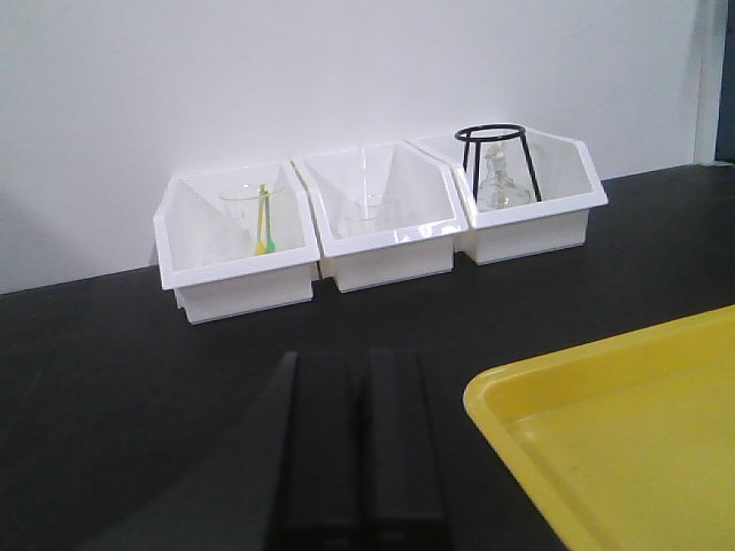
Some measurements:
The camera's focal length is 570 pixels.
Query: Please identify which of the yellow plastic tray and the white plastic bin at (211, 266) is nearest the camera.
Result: yellow plastic tray
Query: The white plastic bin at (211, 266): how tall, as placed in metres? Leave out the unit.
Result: 0.109
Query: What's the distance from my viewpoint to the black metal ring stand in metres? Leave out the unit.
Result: 0.722
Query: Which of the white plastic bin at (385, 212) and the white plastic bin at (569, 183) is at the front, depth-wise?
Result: white plastic bin at (569, 183)
